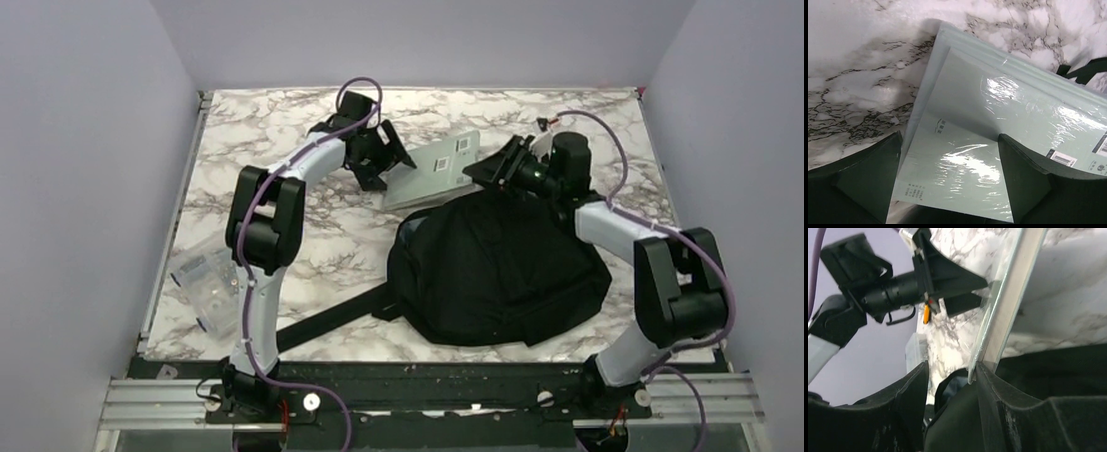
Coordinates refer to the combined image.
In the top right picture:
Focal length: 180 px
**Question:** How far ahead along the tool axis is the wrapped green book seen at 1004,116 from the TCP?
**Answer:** 1.1 cm

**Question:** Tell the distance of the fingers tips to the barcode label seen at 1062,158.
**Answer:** 10.6 cm

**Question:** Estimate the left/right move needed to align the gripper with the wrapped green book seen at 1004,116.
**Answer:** 4.3 cm to the right

